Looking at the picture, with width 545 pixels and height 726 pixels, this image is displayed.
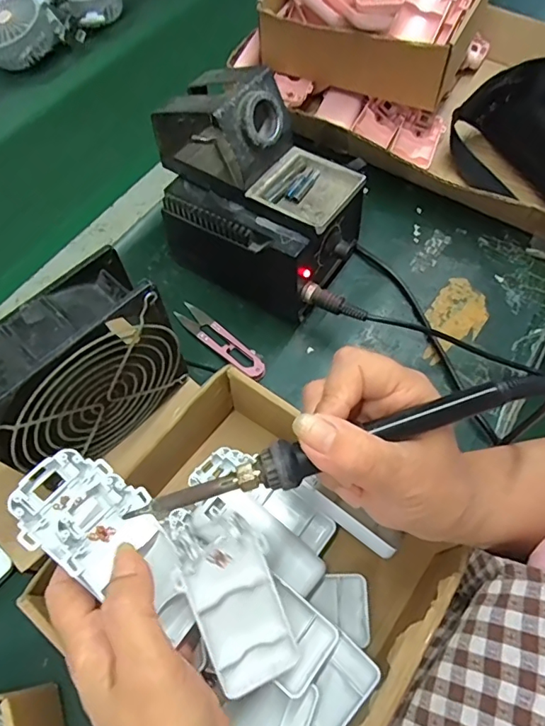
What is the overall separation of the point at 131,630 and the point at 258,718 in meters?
0.139

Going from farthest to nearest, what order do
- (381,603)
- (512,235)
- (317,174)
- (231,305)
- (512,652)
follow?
(512,235) → (231,305) → (317,174) → (381,603) → (512,652)

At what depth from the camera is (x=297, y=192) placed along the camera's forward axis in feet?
1.294

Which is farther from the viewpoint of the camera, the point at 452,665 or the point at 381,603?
the point at 381,603

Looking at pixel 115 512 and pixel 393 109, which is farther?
pixel 393 109

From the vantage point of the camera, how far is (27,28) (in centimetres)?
61.0

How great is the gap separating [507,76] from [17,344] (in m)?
0.516

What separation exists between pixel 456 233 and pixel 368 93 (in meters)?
0.190

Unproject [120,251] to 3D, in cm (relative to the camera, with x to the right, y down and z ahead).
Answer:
(-15.0, -11.0, 49.3)

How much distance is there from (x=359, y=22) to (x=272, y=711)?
0.572m

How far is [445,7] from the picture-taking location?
0.499m

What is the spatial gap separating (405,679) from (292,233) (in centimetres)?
30.0

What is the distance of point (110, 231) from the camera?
50.2 centimetres

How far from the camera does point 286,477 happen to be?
8.89 inches

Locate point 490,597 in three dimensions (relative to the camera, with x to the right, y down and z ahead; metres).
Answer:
(0.115, 0.124, 0.262)

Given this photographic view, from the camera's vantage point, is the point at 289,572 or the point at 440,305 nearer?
the point at 289,572

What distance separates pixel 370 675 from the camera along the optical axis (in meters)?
0.305

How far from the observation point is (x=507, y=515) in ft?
0.894

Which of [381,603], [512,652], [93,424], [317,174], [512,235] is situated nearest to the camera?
[512,652]

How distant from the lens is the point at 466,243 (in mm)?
508

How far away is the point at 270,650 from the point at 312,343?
0.827 ft

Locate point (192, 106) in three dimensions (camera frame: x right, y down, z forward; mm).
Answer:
(-58, -186, 361)

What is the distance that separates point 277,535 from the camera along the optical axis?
33.6 cm
